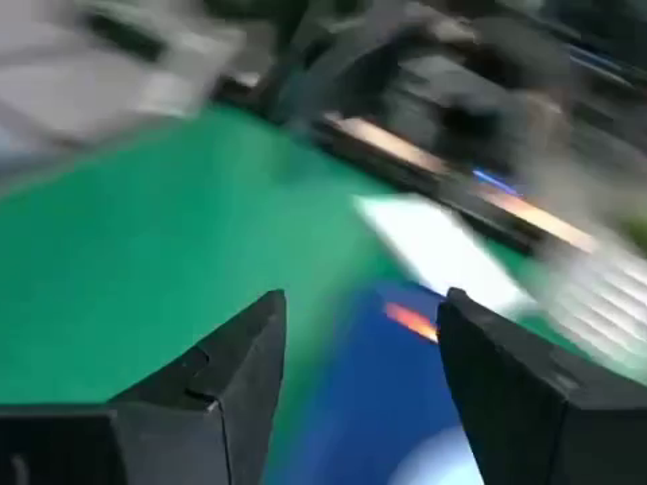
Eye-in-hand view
distance camera to the spot at pixel (481, 388) ... 8.2 cm
the spot at pixel (113, 307) distance to camera ... 33.5 cm
the spot at pixel (321, 394) camera distance ... 33.8 cm
the spot at pixel (347, 294) depth value ... 43.5 cm
